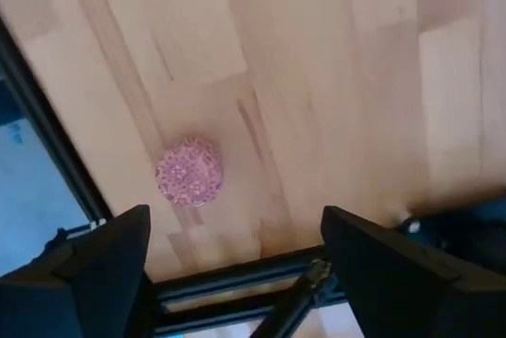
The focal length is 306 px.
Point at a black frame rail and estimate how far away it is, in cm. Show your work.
Location: (35, 112)
Opposite edges: (26, 114), (48, 101)
Span in the image = √((48 − 26)² + (114 − 101)²) = 26 px
True span ≈ 2.4 cm
Distance = focal length × true span / span in the image = 306 × 2.4 / 26 = 28.2 cm
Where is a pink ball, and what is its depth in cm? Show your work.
Location: (190, 173)
Opposite edges: (155, 172), (223, 172)
Span in the image = 223 − 155 = 68 px
True span ≈ 6.2 cm
Distance = focal length × true span / span in the image = 306 × 6.2 / 68 = 27.9 cm
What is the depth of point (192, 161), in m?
0.270
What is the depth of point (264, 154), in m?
0.304
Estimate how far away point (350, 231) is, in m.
0.088
